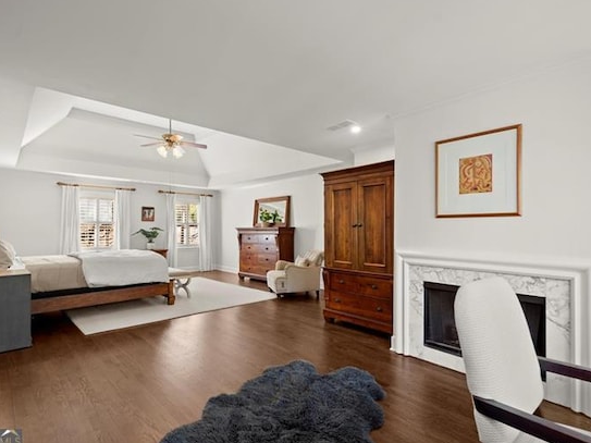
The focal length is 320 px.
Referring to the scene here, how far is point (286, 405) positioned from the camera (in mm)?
2236

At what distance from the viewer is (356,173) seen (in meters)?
4.10

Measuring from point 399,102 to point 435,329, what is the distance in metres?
2.31

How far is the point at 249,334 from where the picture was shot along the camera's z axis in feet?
13.0

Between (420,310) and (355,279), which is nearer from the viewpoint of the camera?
(420,310)

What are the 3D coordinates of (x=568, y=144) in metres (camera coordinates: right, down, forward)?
(2.04, -0.58, 2.32)

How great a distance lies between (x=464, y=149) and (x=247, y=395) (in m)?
2.80

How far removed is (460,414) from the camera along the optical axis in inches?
88.3

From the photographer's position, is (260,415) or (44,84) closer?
(260,415)

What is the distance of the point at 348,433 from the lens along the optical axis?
1.92 metres

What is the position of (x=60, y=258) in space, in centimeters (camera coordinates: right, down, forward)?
(-388, 61, 533)

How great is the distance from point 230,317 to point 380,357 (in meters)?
2.37

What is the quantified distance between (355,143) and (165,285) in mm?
3978

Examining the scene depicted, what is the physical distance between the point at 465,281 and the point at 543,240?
72 centimetres

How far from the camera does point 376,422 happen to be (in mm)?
2116

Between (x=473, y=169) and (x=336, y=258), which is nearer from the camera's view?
(x=473, y=169)

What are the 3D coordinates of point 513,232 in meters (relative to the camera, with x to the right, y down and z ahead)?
(1.81, 0.09, 2.59)

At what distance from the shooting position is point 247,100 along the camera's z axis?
316 centimetres

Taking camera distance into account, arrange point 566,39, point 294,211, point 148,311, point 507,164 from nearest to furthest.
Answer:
point 566,39, point 507,164, point 148,311, point 294,211

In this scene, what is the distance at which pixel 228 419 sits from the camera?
2.08 meters

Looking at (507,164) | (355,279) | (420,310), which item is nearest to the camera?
(507,164)

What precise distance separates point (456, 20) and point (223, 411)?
2.93 metres

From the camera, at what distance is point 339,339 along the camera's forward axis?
378 cm
